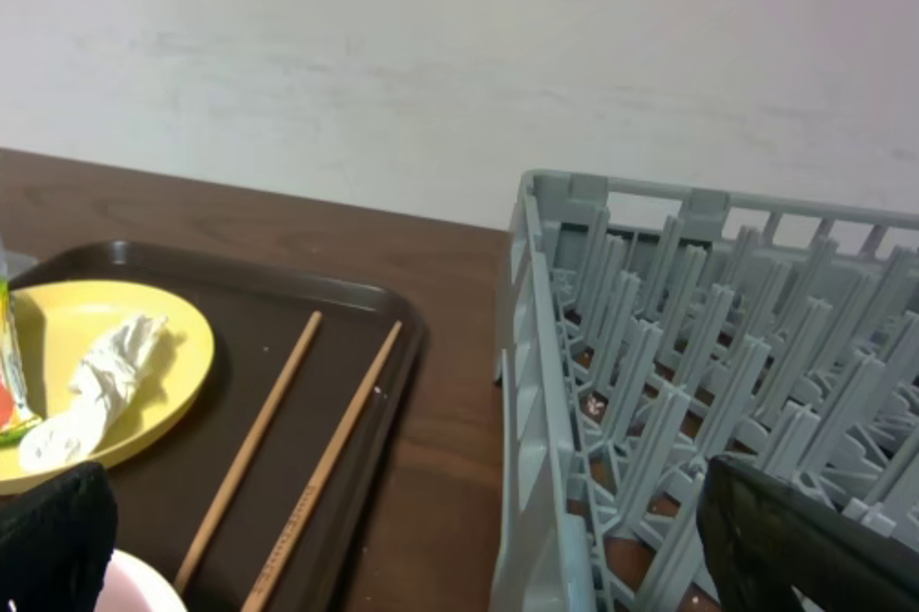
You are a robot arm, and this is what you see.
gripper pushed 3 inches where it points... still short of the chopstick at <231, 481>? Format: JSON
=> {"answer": true}
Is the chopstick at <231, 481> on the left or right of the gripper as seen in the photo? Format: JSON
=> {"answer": "left"}
